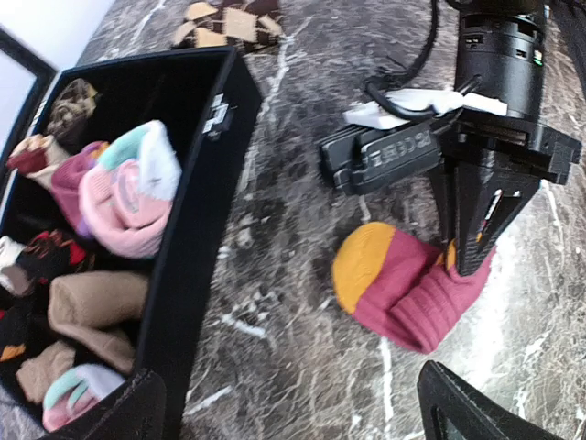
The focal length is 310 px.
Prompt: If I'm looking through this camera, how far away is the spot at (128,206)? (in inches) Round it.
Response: Approximately 7 inches

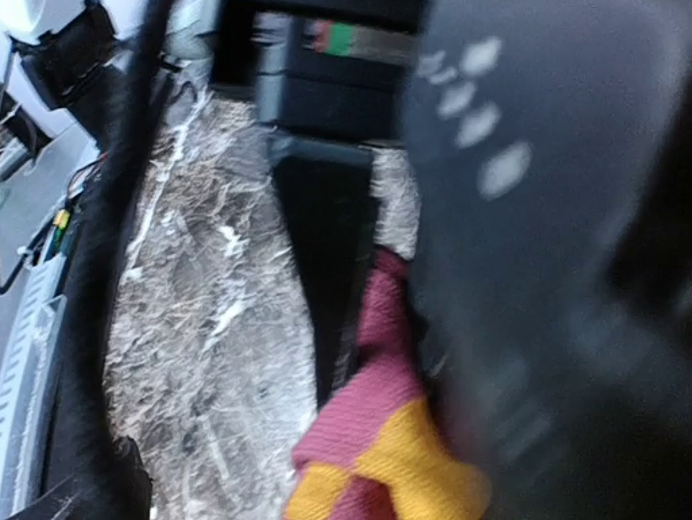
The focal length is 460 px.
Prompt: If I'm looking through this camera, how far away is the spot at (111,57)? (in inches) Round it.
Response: Approximately 14 inches

